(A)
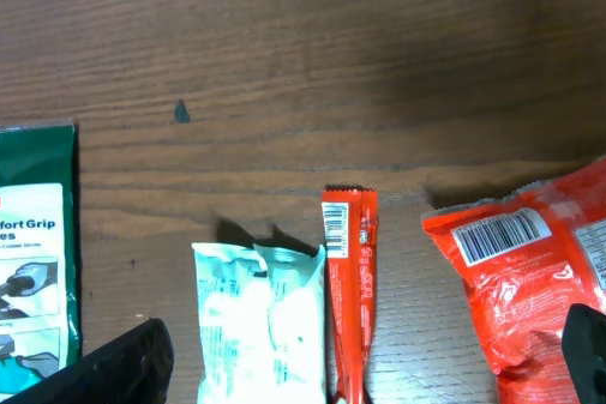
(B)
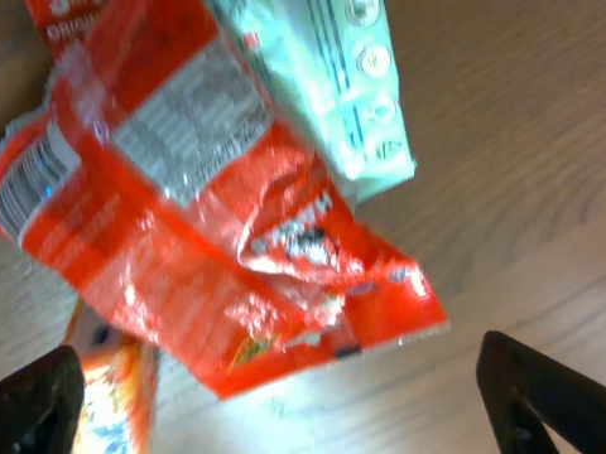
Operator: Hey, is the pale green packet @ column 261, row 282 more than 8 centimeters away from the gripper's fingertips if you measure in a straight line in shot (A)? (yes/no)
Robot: yes
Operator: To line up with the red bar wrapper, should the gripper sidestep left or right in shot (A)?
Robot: right
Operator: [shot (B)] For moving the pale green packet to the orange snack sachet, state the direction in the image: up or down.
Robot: down
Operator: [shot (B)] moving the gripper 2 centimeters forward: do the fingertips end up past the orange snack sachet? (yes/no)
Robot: no
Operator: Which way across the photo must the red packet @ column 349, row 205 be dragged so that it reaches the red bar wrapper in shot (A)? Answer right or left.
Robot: right
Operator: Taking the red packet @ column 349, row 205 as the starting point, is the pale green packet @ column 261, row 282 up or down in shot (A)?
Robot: down
